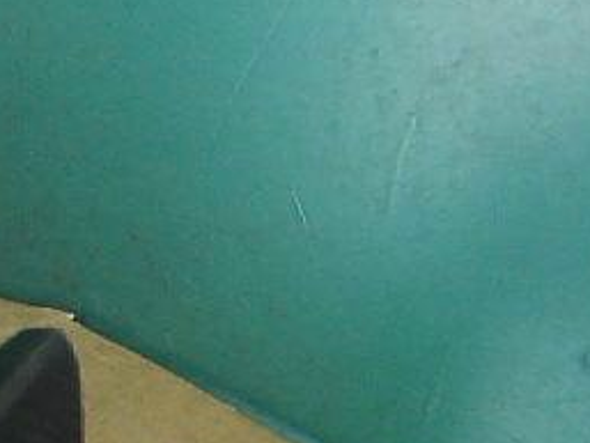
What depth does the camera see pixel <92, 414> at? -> Around 25 cm.
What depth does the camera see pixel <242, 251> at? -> Around 28 cm.
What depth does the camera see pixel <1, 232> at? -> Around 30 cm.
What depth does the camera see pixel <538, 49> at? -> Around 26 cm.
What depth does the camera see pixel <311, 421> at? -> Around 28 cm.
